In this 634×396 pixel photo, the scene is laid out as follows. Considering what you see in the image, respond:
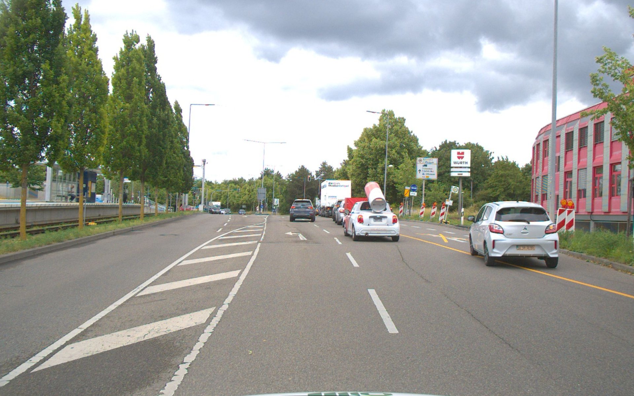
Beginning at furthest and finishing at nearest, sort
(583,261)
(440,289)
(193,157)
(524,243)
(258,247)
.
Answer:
(193,157)
(258,247)
(583,261)
(524,243)
(440,289)

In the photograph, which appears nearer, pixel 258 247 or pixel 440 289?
pixel 440 289

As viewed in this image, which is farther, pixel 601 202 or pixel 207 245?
pixel 601 202

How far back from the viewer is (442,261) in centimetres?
1324

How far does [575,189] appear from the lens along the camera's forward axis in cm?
3833

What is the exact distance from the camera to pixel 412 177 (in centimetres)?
5120

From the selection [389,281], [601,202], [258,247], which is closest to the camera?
[389,281]

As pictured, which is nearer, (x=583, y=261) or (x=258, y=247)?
(x=583, y=261)

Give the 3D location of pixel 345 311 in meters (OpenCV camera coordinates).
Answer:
(0.31, 1.50, 7.17)

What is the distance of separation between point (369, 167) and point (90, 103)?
4504cm

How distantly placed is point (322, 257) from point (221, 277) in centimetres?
414

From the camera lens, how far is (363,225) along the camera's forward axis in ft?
62.8

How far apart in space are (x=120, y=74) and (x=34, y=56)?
38.4 feet

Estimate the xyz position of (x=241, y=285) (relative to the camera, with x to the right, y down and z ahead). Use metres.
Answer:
(-1.33, 1.45, 8.86)

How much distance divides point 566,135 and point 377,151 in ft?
84.4

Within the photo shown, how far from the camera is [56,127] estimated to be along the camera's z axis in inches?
612

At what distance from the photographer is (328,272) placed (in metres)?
10.9

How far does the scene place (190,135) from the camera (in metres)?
54.0

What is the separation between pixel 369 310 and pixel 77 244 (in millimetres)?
11041

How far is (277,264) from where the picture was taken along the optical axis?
39.0 feet

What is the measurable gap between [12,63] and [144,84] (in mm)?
11650

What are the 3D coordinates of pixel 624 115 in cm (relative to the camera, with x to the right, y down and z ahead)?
(785, -195, 1384)

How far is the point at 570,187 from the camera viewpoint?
39559mm
